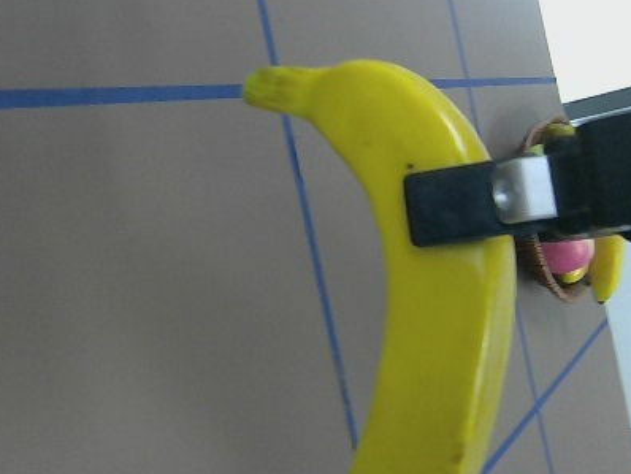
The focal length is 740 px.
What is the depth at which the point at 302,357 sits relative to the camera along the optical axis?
540 millimetres

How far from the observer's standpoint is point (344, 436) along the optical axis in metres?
0.572

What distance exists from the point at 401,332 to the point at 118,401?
0.210 metres

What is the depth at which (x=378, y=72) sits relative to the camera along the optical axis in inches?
10.39

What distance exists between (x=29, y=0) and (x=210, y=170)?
15.8cm

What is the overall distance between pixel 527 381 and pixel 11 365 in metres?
0.685

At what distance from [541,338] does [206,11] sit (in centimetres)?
64.7

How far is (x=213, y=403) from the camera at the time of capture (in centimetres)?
45.6

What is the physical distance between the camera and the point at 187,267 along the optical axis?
45.3cm

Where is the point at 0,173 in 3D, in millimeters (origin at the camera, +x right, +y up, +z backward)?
(-156, 31, -351)

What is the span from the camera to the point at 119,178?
41.6cm

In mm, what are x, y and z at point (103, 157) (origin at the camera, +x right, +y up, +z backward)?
(-120, 45, -408)

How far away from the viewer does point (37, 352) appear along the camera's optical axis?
0.357 m

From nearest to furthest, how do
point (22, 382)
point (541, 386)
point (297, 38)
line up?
point (22, 382)
point (297, 38)
point (541, 386)

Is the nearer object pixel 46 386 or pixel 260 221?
pixel 46 386

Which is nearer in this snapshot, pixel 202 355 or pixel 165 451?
pixel 165 451

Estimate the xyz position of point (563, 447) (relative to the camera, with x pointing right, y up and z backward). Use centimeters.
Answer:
(30.6, -26.1, -96.5)

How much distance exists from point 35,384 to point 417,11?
60.2 centimetres

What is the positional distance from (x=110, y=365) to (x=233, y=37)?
25.7 centimetres

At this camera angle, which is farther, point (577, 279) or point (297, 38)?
point (577, 279)

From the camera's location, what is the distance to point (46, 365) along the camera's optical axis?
360 mm

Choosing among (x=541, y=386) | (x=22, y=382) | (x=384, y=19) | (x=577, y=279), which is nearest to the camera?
(x=22, y=382)

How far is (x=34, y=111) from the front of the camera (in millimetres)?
373
